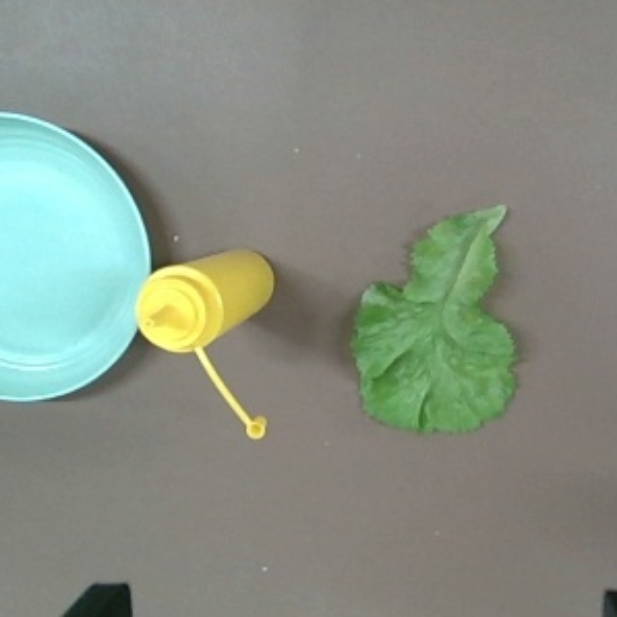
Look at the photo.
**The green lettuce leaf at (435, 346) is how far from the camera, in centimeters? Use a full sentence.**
The green lettuce leaf at (435, 346) appears at a camera distance of 56.4 centimeters.

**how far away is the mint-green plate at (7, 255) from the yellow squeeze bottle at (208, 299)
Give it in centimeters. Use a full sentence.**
Between the yellow squeeze bottle at (208, 299) and the mint-green plate at (7, 255), the distance is 23.1 centimeters.

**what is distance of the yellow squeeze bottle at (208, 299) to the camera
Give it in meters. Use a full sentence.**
The z-distance from the camera to the yellow squeeze bottle at (208, 299) is 0.424 meters.

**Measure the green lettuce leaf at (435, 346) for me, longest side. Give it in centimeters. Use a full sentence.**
The estimated length of the green lettuce leaf at (435, 346) is 14.5 centimeters.

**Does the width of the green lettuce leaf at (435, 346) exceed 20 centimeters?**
no

